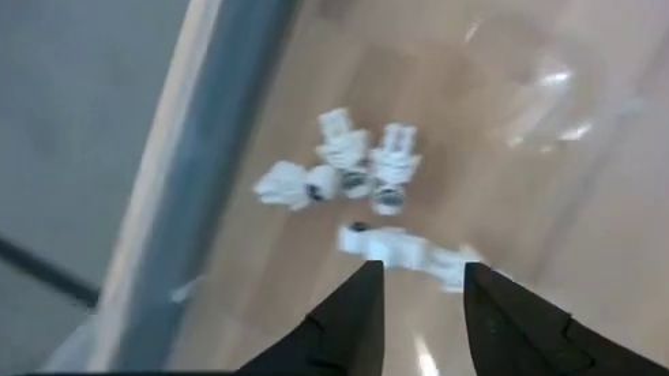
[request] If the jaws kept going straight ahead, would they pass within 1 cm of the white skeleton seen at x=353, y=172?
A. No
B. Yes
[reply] A
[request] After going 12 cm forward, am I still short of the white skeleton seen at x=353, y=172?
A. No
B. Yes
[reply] A
